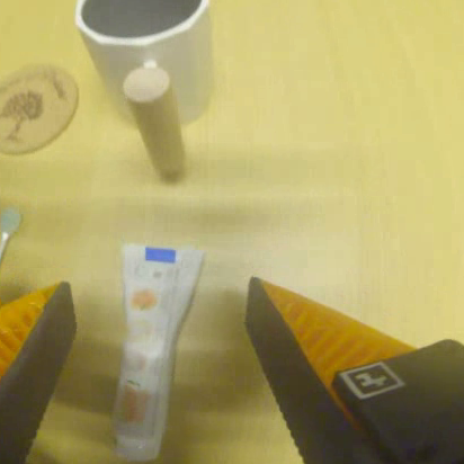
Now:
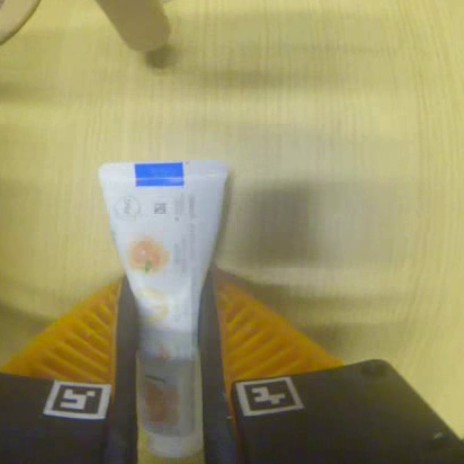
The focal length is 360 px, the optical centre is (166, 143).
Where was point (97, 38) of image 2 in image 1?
[123, 155]
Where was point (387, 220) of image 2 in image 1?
[335, 289]
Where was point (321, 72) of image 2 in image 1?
[288, 188]
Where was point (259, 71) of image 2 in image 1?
[244, 188]
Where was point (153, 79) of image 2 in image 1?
[167, 190]
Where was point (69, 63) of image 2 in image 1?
[100, 172]
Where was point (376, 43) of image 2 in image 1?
[330, 164]
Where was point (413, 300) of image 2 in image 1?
hidden
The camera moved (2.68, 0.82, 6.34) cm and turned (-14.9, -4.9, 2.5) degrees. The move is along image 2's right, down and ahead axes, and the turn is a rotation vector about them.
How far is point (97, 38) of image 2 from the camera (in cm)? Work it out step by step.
In image 1: (123, 155)
Lens distortion: too large to triangulate
Depth ≈ 18.0 cm
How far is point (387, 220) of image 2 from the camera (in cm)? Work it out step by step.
In image 1: (335, 289)
Lens distortion: too large to triangulate
Depth ≈ 12.8 cm
